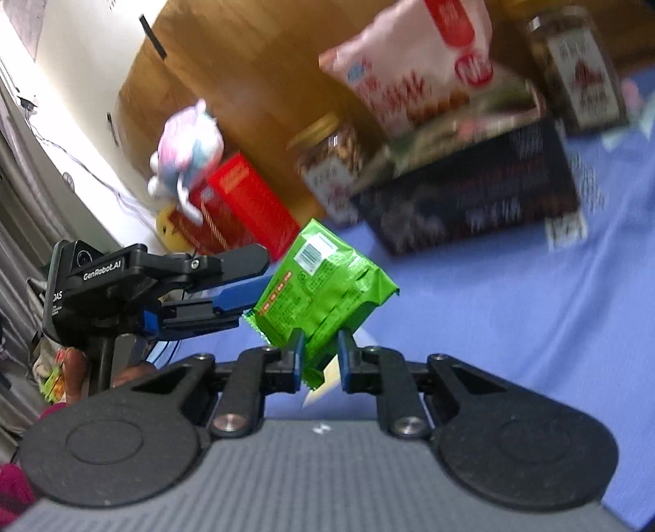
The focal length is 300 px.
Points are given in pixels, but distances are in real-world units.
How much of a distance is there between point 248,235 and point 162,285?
0.365 meters

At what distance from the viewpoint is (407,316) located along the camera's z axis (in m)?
0.226

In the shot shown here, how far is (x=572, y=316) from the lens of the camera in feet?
0.392

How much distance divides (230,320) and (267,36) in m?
0.407

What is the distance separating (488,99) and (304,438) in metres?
0.328

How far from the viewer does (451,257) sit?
0.795 ft

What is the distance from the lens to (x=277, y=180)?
567mm

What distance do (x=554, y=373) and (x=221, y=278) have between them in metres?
0.183

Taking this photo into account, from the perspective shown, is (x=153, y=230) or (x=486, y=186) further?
(x=153, y=230)

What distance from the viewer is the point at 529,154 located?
164 mm

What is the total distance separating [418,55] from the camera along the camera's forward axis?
0.265m

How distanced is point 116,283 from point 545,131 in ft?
0.904

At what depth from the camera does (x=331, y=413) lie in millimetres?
203

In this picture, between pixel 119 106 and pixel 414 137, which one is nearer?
pixel 414 137

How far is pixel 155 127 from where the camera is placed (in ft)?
1.878

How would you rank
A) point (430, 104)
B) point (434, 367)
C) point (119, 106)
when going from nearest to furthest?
point (434, 367) → point (430, 104) → point (119, 106)

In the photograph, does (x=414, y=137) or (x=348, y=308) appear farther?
(x=414, y=137)

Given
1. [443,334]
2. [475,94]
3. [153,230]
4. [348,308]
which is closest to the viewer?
[348,308]

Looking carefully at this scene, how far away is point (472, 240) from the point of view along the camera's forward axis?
0.239m

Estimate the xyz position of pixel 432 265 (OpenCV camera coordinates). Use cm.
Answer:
(9.8, 0.4, 25.2)

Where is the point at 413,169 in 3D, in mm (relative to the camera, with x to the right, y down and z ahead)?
(74, -72, 223)

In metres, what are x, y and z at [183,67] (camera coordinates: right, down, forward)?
(-0.255, -0.363, 0.446)

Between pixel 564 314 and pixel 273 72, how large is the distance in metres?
0.477
